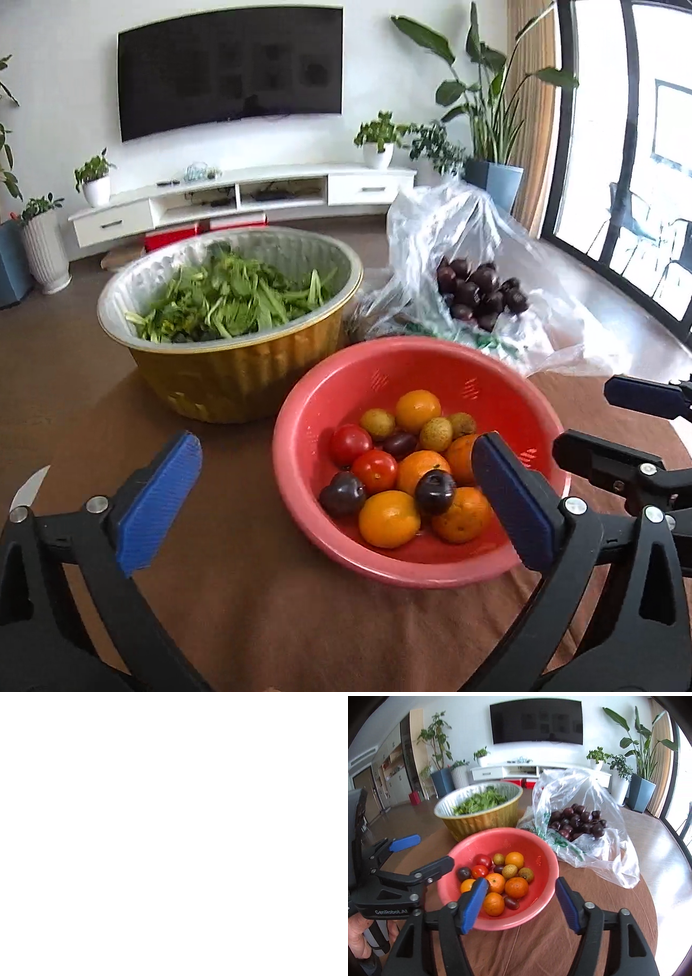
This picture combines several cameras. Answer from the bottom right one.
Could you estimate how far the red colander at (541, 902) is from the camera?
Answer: Close to 15.1 cm.
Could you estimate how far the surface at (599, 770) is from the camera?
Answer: Close to 137.0 cm.
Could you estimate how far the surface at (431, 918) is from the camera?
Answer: Close to 6.1 cm.
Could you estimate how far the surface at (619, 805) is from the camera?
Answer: Close to 146.3 cm.
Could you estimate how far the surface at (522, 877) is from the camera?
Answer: Close to 22.1 cm.
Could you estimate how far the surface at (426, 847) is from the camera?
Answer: Close to 33.2 cm.
